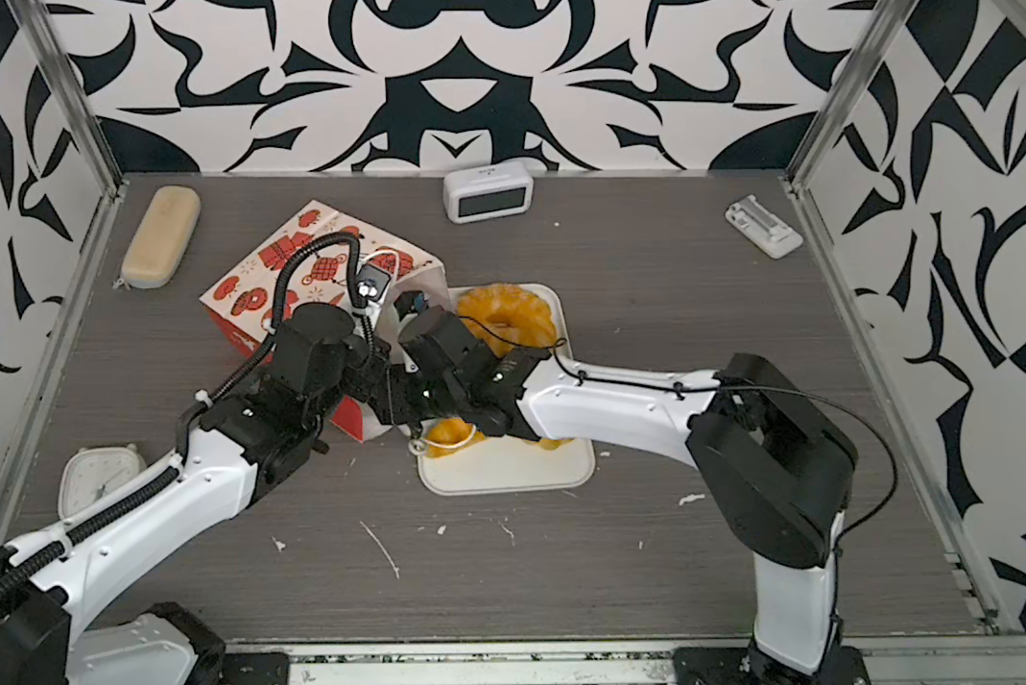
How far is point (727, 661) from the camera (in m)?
0.76
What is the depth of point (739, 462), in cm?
48.8
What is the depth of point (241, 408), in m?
0.62
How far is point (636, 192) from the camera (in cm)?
119.2
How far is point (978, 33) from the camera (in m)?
0.89
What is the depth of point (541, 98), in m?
1.17
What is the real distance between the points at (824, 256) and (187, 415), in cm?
103.6
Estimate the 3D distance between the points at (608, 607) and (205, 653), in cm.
43.0
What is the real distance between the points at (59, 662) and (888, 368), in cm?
108.9
